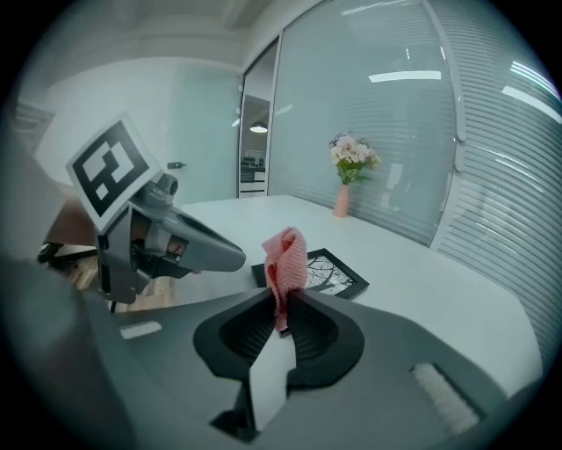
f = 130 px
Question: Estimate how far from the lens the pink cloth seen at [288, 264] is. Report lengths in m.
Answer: 0.103 meters, roughly.

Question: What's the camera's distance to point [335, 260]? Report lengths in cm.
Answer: Estimated at 22.7 centimeters.

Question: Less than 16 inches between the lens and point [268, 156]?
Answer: no

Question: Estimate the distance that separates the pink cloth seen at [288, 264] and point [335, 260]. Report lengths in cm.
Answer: Roughly 15.8 centimeters in a straight line.

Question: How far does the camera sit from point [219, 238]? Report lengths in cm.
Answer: Depth: 16.6 centimeters.

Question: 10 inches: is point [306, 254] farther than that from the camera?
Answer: no

